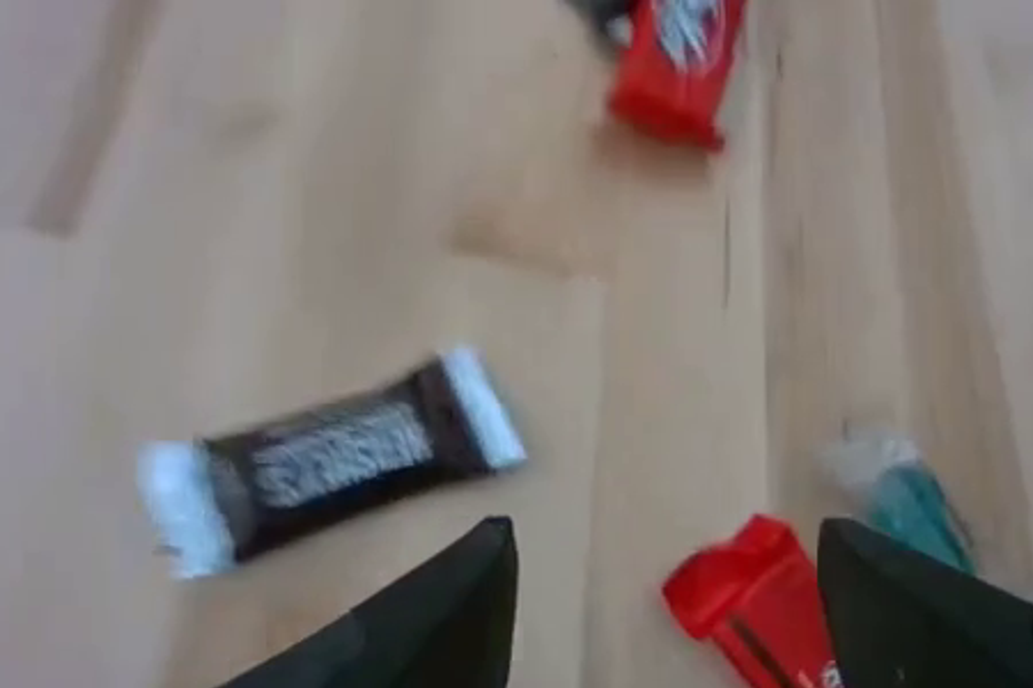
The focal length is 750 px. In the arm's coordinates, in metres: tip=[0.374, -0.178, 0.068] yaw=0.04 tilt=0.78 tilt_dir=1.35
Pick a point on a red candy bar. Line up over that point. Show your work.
Red candy bar: pixel (781, 668)
Where the gripper would land: (575, 615)
Error right in the picture: about 0.046 m
Error up in the picture: about -0.012 m
Picture right, in the arm's axes = (cos(yaw), sin(yaw)) = (cos(0.04), sin(0.04)) = (0.999, 0.040)
Picture up, in the arm's axes = (-sin(yaw), cos(yaw)) = (-0.040, 0.999)
Move = error right * picture right + error up * picture up = 0.046 * (0.999, 0.040) + (-0.012) * (-0.040, 0.999) = (0.046, -0.010) m
New position = tip + move = (0.374, -0.178) + (0.046, -0.010) = (0.420, -0.188) m
Distance to move = sqrt(0.046^2 + (-0.010)^2) = 0.047 m
Lined up before moving (within 0.02 m)? 0.047 >= 0.02, so no
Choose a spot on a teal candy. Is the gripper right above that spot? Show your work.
Teal candy: pixel (917, 505)
Where the gripper would land: (575, 615)
Error right in the picture: about 0.082 m
Error up in the picture: about 0.027 m
Picture right, in the arm's axes = (cos(yaw), sin(yaw)) = (cos(0.04), sin(0.04)) = (0.999, 0.040)
Picture up, in the arm's axes = (-sin(yaw), cos(yaw)) = (-0.040, 0.999)
Move = error right * picture right + error up * picture up = 0.082 * (0.999, 0.040) + 0.027 * (-0.040, 0.999) = (0.081, 0.030) m
New position = tip + move = (0.374, -0.178) + (0.081, 0.030) = (0.455, -0.148) m
Distance to move = sqrt(0.081^2 + 0.030^2) = 0.086 m
Lined up (within 0.02 m)? 0.086 >= 0.02, so no
